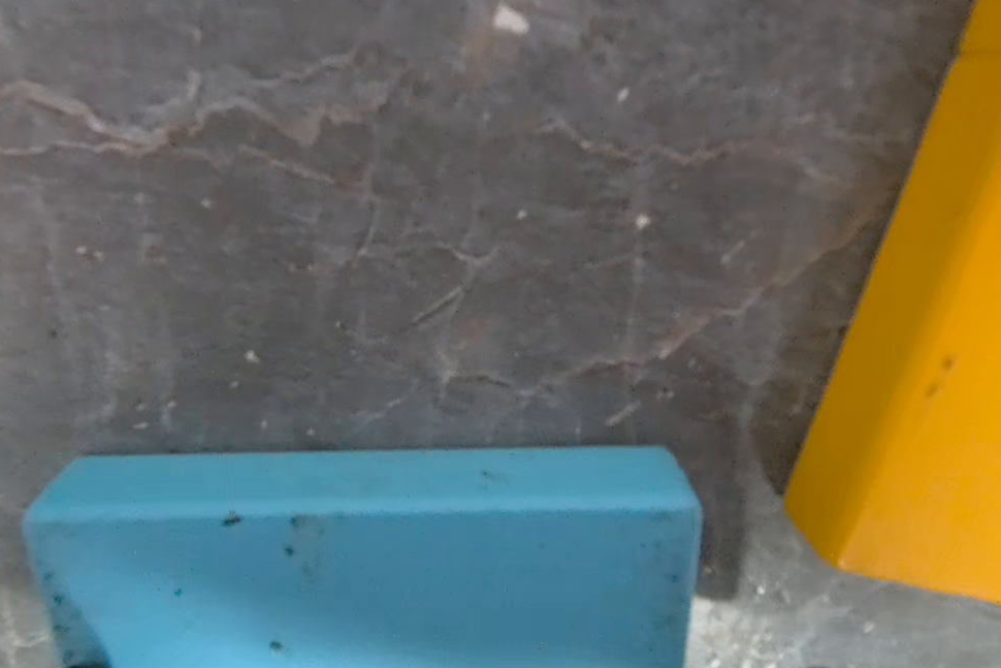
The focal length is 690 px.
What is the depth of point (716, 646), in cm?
11.0
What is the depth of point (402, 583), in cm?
9.0
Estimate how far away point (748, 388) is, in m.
0.098
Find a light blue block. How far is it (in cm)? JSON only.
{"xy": [299, 570], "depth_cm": 9.0}
